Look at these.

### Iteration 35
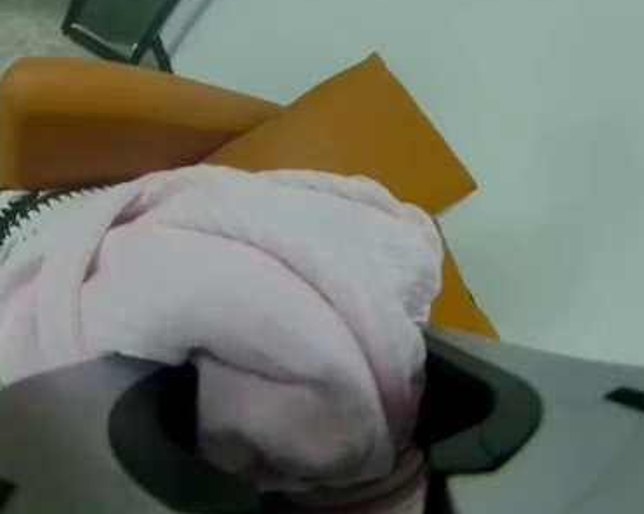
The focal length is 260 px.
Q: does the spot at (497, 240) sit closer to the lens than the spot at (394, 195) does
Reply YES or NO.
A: NO

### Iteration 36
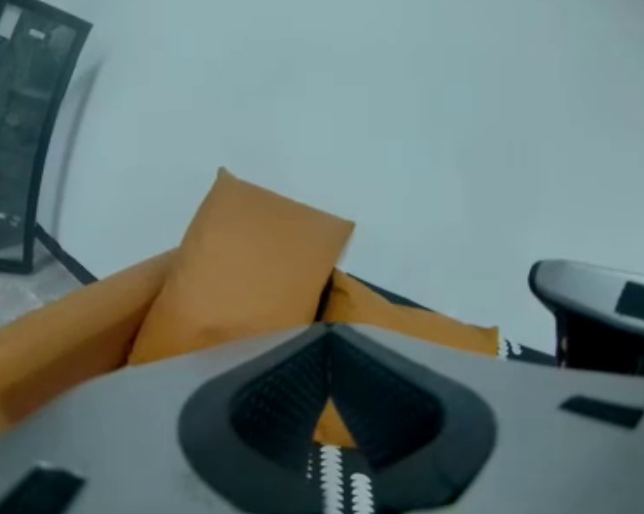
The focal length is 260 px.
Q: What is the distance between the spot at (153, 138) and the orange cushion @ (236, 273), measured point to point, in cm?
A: about 58.9 centimeters
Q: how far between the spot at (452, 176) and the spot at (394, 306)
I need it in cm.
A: about 38.7 centimeters
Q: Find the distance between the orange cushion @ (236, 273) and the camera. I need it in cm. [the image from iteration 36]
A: about 53.8 centimeters
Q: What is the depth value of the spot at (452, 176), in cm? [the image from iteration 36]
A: about 65.2 centimeters
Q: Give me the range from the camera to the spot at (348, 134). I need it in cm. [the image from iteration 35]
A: about 42.2 centimeters
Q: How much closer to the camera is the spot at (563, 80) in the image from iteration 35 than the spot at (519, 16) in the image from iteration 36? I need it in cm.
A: 9.9 centimeters
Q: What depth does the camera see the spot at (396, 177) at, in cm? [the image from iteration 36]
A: about 67.1 centimeters
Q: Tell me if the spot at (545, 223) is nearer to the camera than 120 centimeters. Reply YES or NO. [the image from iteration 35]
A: YES
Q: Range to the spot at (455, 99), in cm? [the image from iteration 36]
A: about 58.4 centimeters
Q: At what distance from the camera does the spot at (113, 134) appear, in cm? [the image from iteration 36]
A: about 73.3 centimeters
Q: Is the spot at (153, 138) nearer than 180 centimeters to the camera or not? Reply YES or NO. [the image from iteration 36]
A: YES
